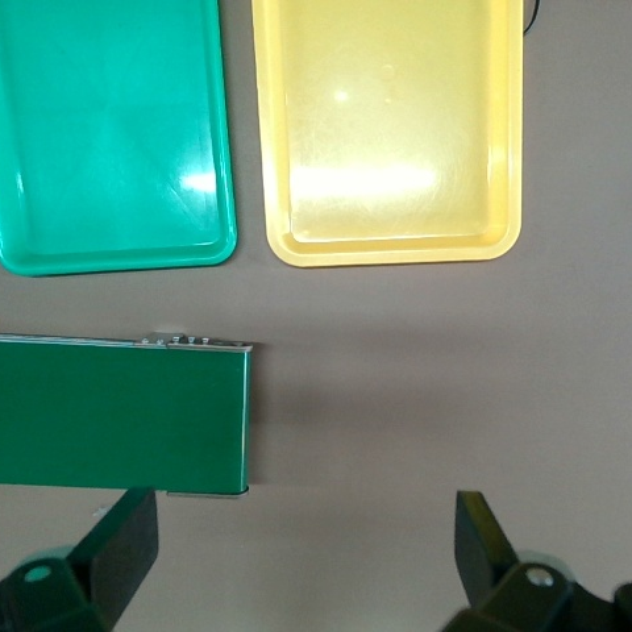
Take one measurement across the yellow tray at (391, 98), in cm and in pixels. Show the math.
Physical span ≈ 26.4 cm
Opposite edges: (261, 132), (520, 132)
Apparent span = 520 - 261 = 259 px
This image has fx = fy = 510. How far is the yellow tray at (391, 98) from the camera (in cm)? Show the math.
Depth = focal length · physical span / apparent span = 510 · 26.4 / 259 = 52.0 cm
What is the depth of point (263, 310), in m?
0.56
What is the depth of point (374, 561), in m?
0.61
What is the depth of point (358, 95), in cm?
53.0
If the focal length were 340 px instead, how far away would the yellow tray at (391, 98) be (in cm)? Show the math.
Depth = focal length · physical span / apparent span = 340 · 26.4 / 259 = 34.7 cm
